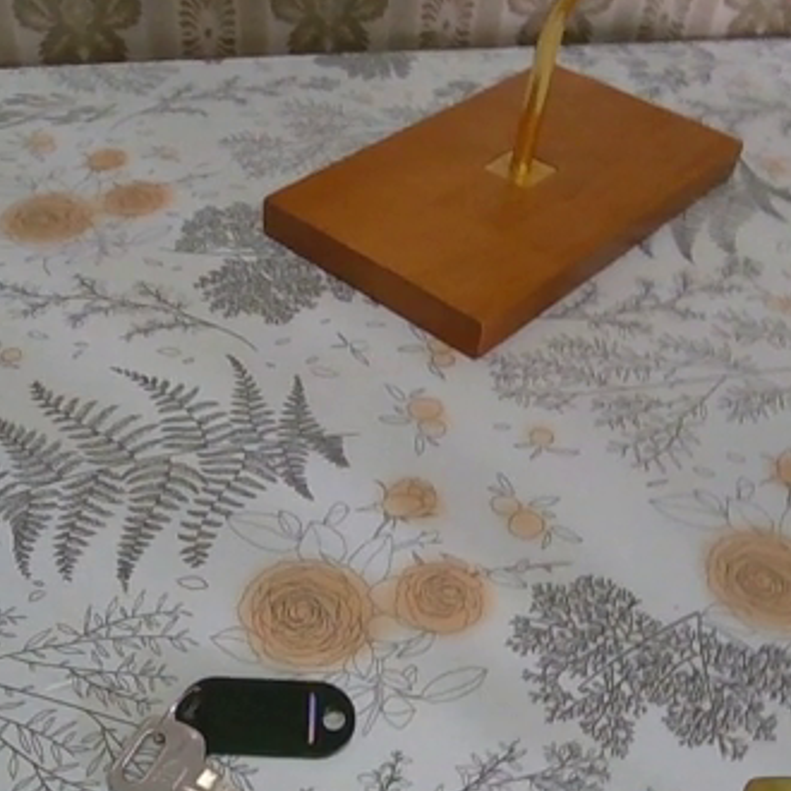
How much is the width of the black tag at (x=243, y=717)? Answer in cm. 2.1
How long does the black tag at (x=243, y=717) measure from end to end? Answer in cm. 4.9
